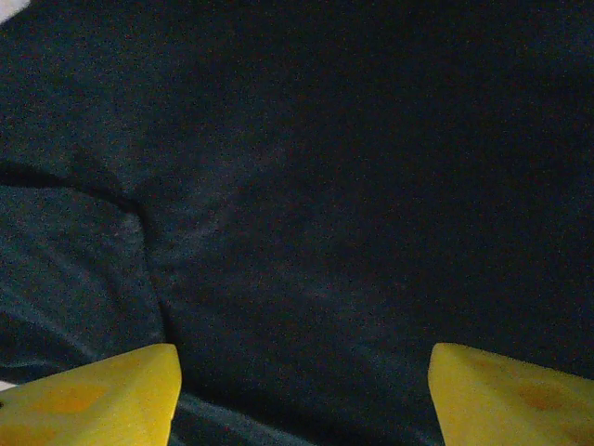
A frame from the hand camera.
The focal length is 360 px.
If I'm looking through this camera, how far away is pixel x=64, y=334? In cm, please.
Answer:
~26.6 cm
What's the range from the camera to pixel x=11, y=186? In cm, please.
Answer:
~22.1 cm
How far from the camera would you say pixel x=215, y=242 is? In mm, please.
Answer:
~181 mm
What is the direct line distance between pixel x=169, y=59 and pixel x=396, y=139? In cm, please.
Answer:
~10.2 cm
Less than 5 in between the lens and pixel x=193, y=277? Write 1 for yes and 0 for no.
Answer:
0
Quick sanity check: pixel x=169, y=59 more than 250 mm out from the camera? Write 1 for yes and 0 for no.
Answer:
0
